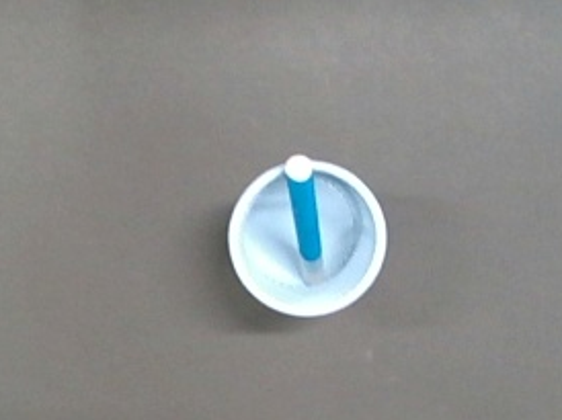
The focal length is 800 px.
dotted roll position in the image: No dotted roll visible
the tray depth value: Not in frame
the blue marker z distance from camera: 48.4 cm
